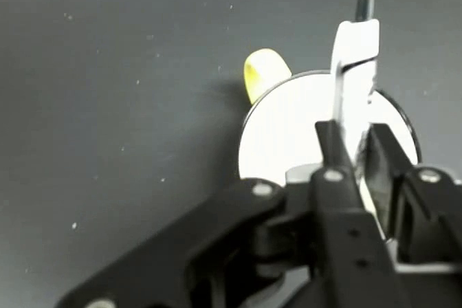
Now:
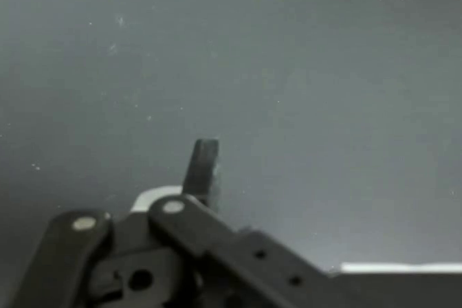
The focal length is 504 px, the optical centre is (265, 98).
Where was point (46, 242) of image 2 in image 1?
on the gripper
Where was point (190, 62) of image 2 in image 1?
out of view
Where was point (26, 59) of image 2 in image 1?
out of view
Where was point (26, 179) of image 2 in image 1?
[60, 29]
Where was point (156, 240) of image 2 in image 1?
on the gripper
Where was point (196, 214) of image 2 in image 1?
on the gripper
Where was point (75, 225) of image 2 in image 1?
on the gripper
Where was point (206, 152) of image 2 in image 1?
on the gripper
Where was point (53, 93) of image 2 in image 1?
out of view
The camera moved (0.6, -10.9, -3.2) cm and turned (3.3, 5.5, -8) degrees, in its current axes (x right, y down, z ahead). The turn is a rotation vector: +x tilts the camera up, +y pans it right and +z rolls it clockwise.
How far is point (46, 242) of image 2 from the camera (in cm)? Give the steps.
Match in image 1: it moves with the camera, so can't triangulate
Depth by eye ≈ 10.1 cm
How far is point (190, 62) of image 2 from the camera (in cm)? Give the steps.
Match in image 1: out of view, so can't triangulate
Depth by eye ≈ 43.6 cm
